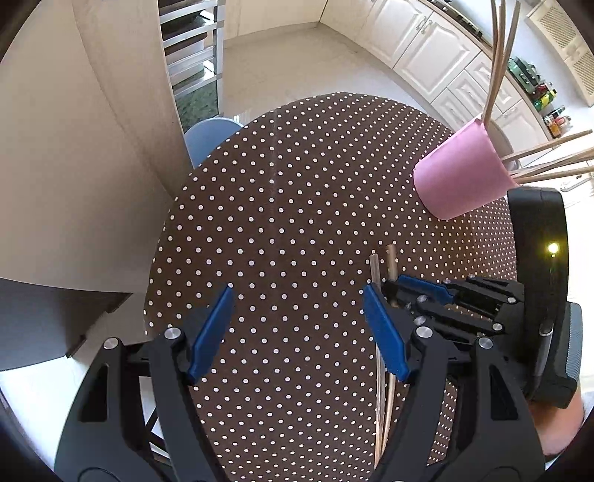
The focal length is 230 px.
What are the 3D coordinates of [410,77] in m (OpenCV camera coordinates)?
(0.858, -1.156, 1.317)

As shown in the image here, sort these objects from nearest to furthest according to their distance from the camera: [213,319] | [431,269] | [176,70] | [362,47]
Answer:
1. [213,319]
2. [431,269]
3. [176,70]
4. [362,47]

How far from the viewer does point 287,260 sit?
0.574 feet

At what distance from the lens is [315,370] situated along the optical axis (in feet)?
0.51

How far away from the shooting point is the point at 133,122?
0.15 metres

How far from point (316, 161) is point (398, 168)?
3.79 inches

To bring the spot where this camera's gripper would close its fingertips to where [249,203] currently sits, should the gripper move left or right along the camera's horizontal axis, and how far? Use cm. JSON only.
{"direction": "left", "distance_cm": 3.9}

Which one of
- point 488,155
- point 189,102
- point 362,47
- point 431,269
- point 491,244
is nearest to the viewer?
point 488,155

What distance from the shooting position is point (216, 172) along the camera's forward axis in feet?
0.59

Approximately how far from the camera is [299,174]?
0.20 meters

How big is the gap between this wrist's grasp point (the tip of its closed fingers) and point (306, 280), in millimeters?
44

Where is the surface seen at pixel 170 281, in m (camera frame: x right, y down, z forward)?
(-0.097, 0.041, 0.149)

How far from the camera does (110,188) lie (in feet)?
0.57

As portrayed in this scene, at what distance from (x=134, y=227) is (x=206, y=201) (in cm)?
18.1

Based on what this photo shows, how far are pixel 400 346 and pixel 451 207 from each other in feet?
0.63

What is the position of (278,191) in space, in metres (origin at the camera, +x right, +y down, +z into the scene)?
(-0.017, -0.030, 0.188)

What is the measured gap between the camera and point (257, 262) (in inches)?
6.66

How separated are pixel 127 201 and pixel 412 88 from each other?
6.241 feet

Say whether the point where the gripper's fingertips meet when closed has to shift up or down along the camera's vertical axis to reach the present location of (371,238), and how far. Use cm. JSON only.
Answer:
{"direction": "up", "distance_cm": 2.6}

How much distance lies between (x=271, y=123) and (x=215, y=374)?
8.91 inches

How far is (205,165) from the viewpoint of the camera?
0.586 feet

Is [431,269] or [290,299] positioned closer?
[290,299]

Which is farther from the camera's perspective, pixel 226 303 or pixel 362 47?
pixel 362 47

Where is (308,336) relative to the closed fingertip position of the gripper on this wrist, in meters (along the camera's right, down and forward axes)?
(0.008, 0.050, 0.033)

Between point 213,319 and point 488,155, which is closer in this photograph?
point 213,319

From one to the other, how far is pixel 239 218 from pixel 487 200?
0.23m

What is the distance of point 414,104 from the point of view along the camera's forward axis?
139.3cm
